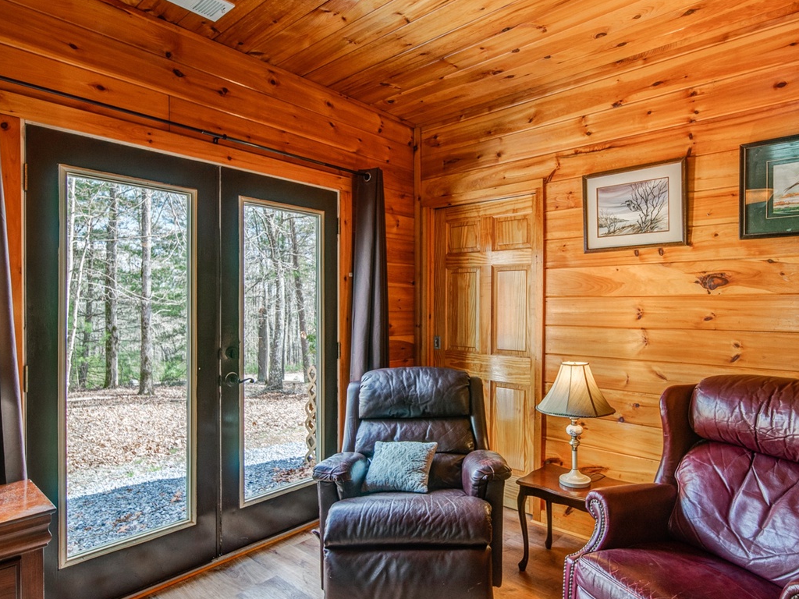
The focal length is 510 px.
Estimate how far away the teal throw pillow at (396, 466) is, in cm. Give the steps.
Opposite edges: (368, 466), (430, 466)
Physical span ≈ 30.7 cm
Span in the image = 430 - 368 = 62 px
Distance = focal length * physical span / span in the image = 510 * 30.7 / 62 = 252.5 cm
